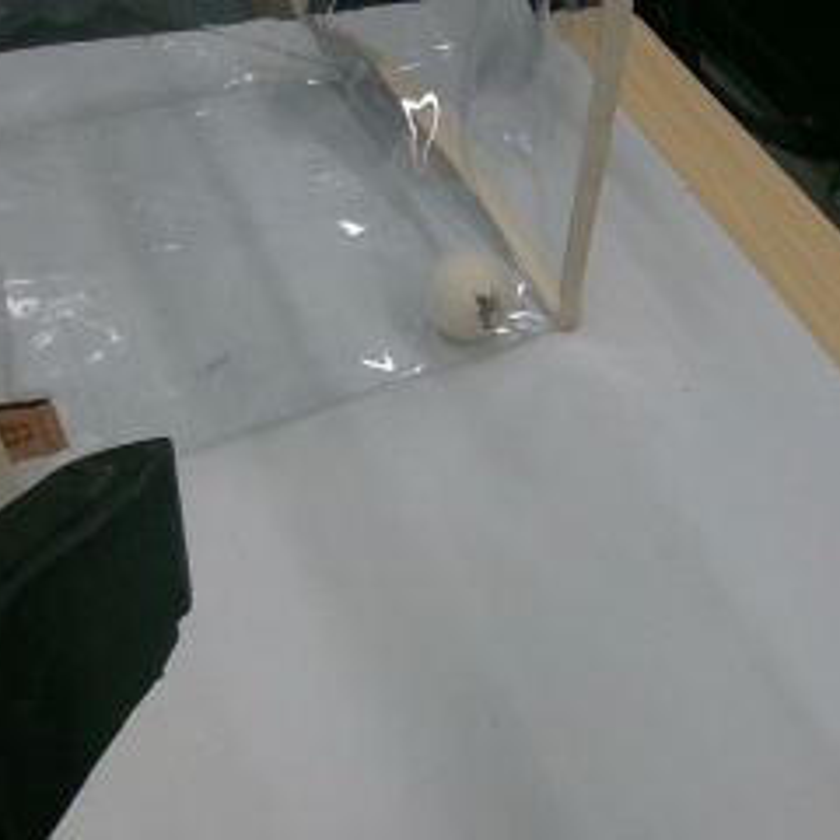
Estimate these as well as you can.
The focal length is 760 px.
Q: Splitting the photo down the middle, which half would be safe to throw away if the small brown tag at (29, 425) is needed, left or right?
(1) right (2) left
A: (1) right
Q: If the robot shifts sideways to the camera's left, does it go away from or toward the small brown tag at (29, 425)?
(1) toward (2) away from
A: (1) toward
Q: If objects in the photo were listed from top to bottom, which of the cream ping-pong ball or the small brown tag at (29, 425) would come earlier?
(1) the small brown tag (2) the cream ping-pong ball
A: (2) the cream ping-pong ball
